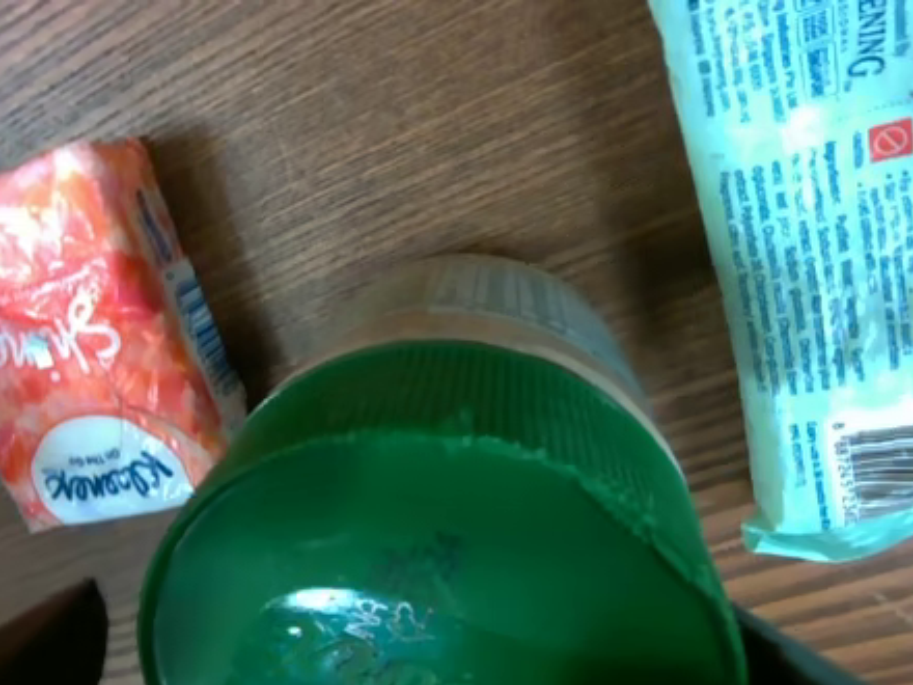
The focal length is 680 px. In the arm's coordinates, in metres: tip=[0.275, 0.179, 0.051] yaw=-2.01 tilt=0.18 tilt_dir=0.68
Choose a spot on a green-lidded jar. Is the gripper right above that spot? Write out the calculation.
Green-lidded jar: at (436, 561)
Spot straight below the gripper: (388, 618)
Offset right in the image ≈ 0.008 m
Offset up in the image ≈ 0.025 m
Image right, in the arm's axes = (cos(yaw), sin(yaw)) = (cos(-2.01), sin(-2.01)) = (-0.425, -0.905)
Image up, in the arm's axes = (-sin(yaw), cos(yaw)) = (0.905, -0.425)
Move = offset right · image right + offset up · image up = 0.008 · (-0.425, -0.905) + 0.025 · (0.905, -0.425) = (0.019, -0.018) m
Goal = tip + move = (0.275, 0.179) + (0.019, -0.018) = (0.294, 0.161) m
Length of the move = √(0.019² + (-0.018)²) = 0.026 m
Lined up (within 0.02 m)? 0.026 ≥ 0.02, so no
